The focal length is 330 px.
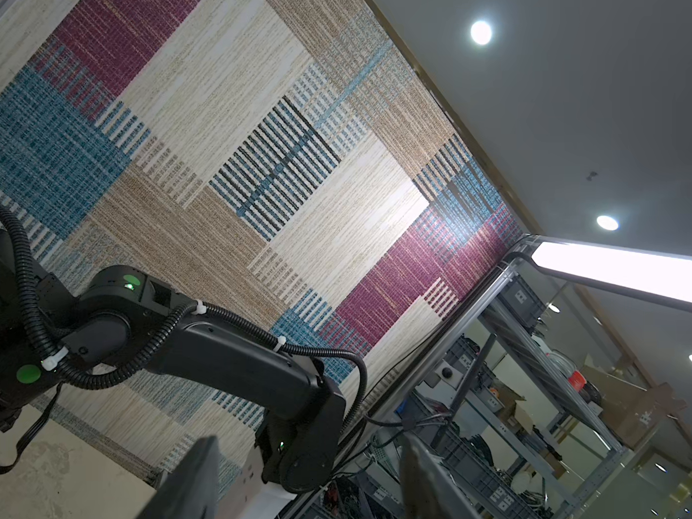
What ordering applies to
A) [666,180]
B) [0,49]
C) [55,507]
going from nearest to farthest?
[55,507] → [0,49] → [666,180]

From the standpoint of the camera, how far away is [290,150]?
64.7 cm

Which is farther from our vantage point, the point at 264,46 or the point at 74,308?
the point at 264,46

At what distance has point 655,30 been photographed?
1431mm

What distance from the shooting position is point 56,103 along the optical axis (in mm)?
525

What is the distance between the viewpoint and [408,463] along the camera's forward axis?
9.3 centimetres

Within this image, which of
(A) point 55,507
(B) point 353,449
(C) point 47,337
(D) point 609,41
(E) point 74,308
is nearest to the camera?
(C) point 47,337

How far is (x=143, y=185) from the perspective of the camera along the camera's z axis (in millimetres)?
584

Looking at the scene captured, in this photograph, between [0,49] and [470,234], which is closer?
[0,49]

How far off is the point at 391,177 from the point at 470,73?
1.906m

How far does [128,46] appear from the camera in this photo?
1.782 feet

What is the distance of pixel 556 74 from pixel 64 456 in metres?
2.357

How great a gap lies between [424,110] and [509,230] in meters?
0.342

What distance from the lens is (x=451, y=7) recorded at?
6.399 ft

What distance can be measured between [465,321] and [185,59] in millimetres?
773

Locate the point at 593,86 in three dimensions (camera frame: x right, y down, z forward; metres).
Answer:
(1.169, -0.775, 1.763)

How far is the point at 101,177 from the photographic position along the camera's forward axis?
22.14 inches

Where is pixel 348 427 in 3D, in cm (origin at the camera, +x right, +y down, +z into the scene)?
(0.2, 37.5, 79.7)

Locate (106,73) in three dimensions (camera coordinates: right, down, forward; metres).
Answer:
(-0.419, -0.304, 0.540)

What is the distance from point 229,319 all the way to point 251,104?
44.0cm

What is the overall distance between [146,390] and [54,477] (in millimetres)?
187

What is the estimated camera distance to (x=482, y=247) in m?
0.827

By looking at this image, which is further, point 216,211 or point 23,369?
point 216,211
